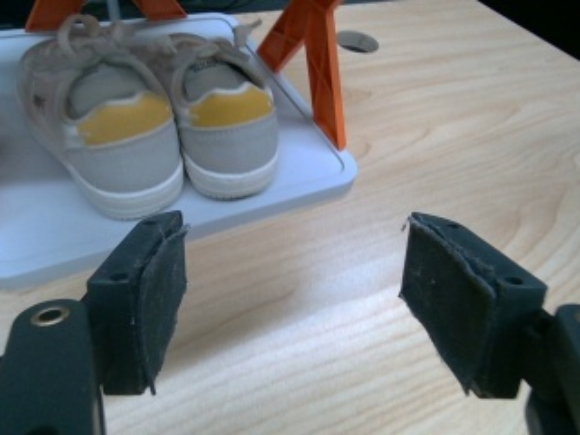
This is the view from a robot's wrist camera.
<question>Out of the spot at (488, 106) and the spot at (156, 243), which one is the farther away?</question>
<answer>the spot at (488, 106)</answer>
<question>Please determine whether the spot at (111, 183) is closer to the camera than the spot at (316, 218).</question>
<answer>yes</answer>
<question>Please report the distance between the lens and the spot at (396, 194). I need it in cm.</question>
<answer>28.8 cm</answer>
